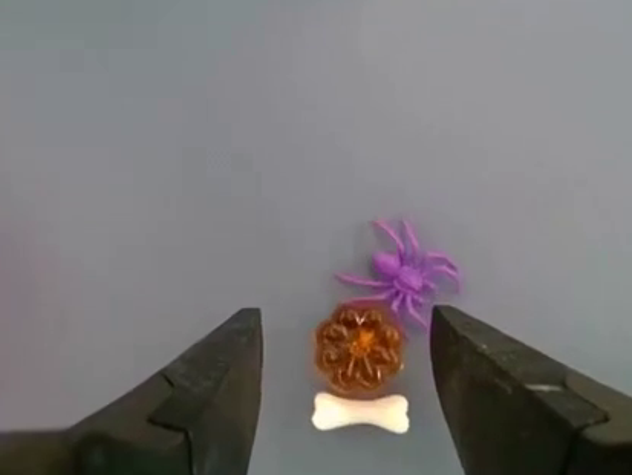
**Question:** In top-left-origin pixel coordinates, is the y of the purple spider minus the y of the white bone positive or negative?
**Answer:** negative

**Question:** Treating the picture as a map oriented with north at the top, which is further south: the purple spider or the white bone?
**Answer:** the white bone

